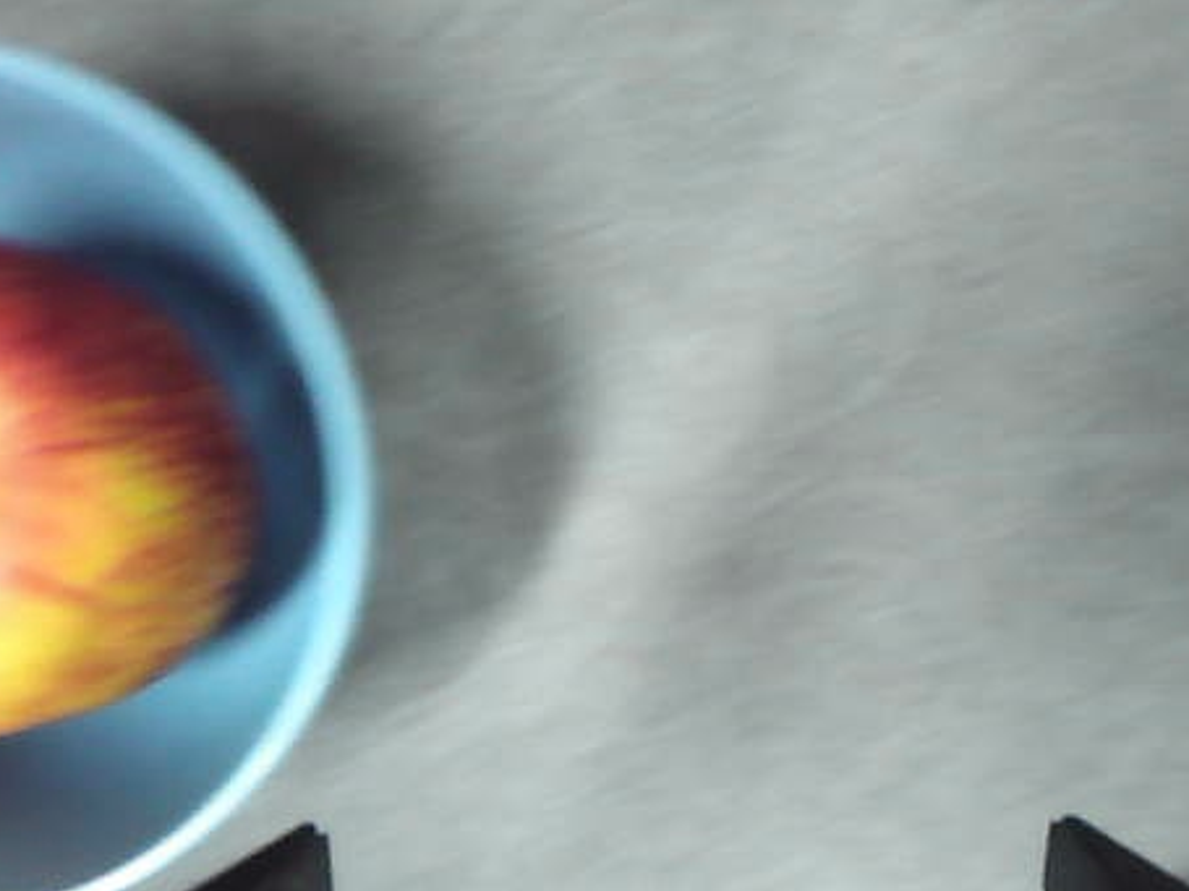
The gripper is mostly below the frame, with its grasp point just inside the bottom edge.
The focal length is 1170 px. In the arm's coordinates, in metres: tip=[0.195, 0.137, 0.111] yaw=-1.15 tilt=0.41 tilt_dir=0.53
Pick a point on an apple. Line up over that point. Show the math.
Apple: at (50, 482)
Going straight down, the gripper lands at: (715, 756)
Gap right in the image ≈ -0.082 m
Gap up in the image ≈ 0.041 m
Image right, in the arm's axes = (cos(yaw), sin(yaw)) = (cos(-1.15), sin(-1.15)) = (0.408, -0.913)
Image up, in the arm's axes = (-sin(yaw), cos(yaw)) = (0.913, 0.408)
Move = gap right × image right + gap up × image up = -0.082 × (0.408, -0.913) + 0.041 × (0.913, 0.408) = (0.004, 0.092) m
New position = tip + move = (0.195, 0.137) + (0.004, 0.092) = (0.199, 0.229) m
Distance to move = √(0.004² + 0.092²) = 0.092 m
Already lined up (within 0.02 m)? 0.092 ≥ 0.02, so no
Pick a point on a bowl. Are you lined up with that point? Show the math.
Bowl: at (16, 829)
Going straight down, the gripper lands at: (715, 756)
Gap right in the image ≈ -0.104 m
Gap up in the image ≈ -0.008 m
Image right, in the arm's axes = (cos(yaw), sin(yaw)) = (cos(-1.15), sin(-1.15)) = (0.408, -0.913)
Image up, in the arm's axes = (-sin(yaw), cos(yaw)) = (0.913, 0.408)
Move = gap right × image right + gap up × image up = -0.104 × (0.408, -0.913) + (-0.008) × (0.913, 0.408) = (-0.050, 0.092) m
New position = tip + move = (0.195, 0.137) + (-0.050, 0.092) = (0.145, 0.229) m
Distance to move = √((-0.050)² + 0.092²) = 0.105 m
Lined up (within 0.02 m)? 0.105 ≥ 0.02, so no
